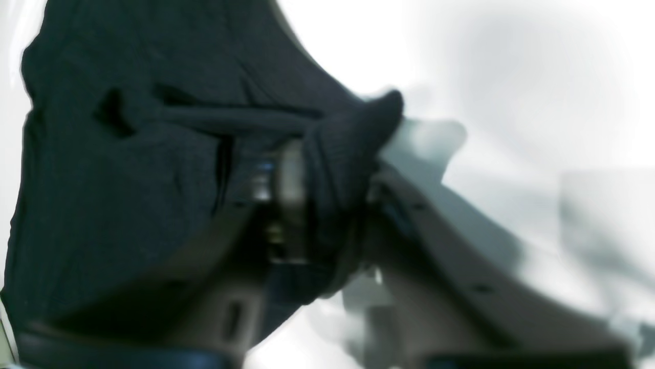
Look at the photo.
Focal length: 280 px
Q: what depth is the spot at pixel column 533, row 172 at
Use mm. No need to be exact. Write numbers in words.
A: ninety-two millimetres
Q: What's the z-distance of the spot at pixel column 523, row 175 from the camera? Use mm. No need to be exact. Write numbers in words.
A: ninety-three millimetres
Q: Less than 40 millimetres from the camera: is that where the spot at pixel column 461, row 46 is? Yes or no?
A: no
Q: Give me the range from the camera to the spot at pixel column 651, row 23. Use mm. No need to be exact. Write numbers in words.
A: seventy-seven millimetres
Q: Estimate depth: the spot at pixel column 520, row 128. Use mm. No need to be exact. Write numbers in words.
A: ninety-three millimetres
